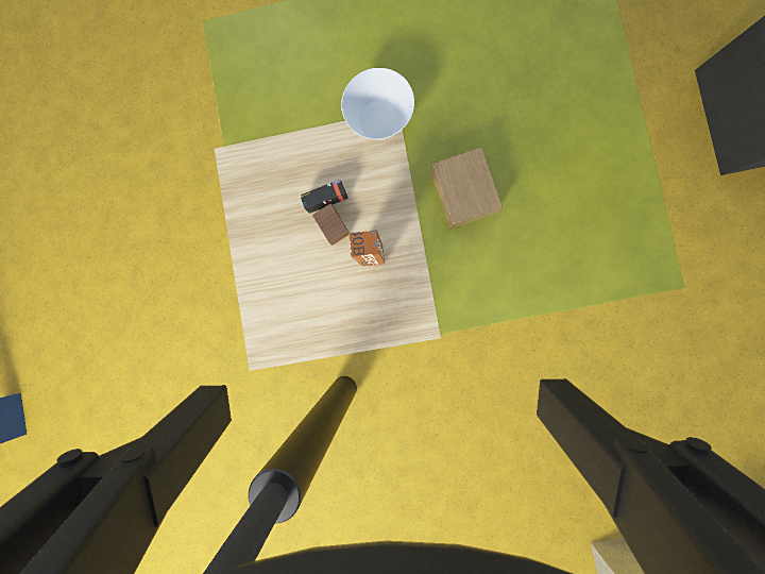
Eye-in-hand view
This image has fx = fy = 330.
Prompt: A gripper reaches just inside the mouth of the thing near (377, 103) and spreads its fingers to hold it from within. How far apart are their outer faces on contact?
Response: 0.114 m

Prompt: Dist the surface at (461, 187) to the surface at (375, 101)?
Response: 0.221 m

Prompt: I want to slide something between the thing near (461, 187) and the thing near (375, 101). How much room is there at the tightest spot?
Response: 0.072 m

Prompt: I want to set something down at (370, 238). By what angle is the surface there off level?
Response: 0°

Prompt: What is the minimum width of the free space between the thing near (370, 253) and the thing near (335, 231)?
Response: 0.029 m

